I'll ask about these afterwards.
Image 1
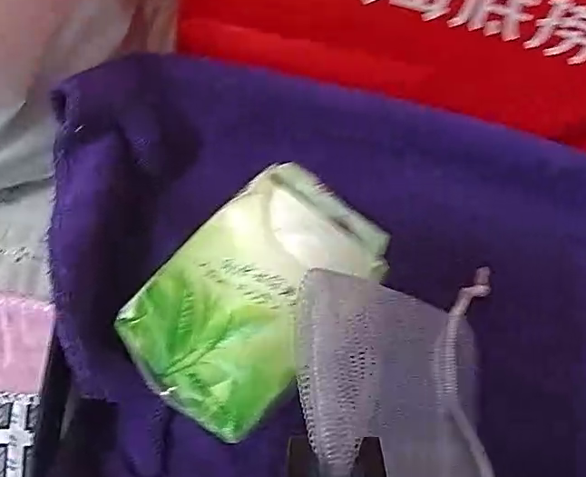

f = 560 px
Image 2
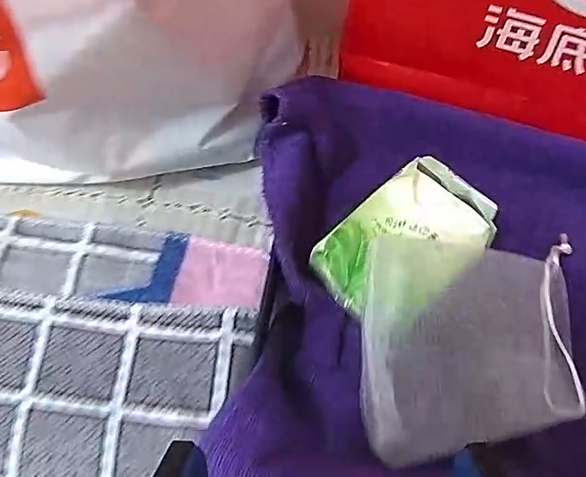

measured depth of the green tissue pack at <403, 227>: 24 centimeters.
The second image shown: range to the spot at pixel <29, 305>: 24 centimeters.
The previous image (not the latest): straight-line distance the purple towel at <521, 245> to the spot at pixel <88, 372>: 19 centimeters.
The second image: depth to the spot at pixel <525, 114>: 29 centimeters.
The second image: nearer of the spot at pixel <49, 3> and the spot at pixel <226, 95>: The spot at pixel <49, 3>.
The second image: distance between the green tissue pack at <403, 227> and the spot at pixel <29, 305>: 18 centimeters.
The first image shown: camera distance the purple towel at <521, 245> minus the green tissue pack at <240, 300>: 7 centimeters.
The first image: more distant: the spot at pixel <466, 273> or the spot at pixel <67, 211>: The spot at pixel <466, 273>.
